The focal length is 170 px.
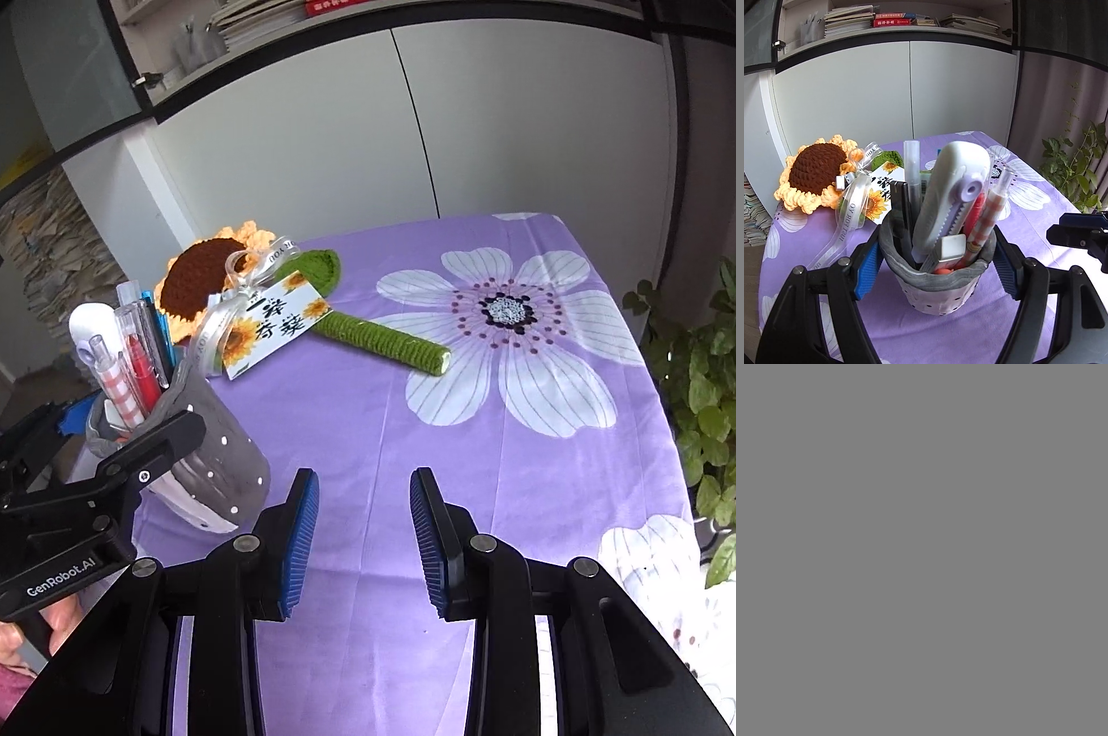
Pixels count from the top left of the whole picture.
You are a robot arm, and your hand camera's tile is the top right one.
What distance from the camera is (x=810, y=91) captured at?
0.427 meters

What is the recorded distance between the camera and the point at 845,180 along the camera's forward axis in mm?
260

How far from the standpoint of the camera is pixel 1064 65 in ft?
1.342

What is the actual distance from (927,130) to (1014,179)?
18.03 inches

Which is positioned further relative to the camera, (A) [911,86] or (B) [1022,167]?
(A) [911,86]

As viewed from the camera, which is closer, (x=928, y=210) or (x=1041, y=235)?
(x=928, y=210)

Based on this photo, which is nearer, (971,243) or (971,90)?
(971,243)

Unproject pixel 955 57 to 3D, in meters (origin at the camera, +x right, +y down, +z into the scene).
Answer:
(0.102, -0.477, 0.524)

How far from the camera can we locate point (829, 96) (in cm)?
46.8

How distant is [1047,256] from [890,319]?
8.46 inches

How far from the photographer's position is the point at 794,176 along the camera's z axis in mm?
246

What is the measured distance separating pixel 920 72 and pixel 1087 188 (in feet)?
2.424

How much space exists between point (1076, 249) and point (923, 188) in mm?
258

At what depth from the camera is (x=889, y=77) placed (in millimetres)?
507

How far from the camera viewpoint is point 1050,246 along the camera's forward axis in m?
0.187

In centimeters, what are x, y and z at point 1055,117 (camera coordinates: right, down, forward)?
(57.0, -29.4, 56.4)

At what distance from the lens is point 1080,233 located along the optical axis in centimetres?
8.7
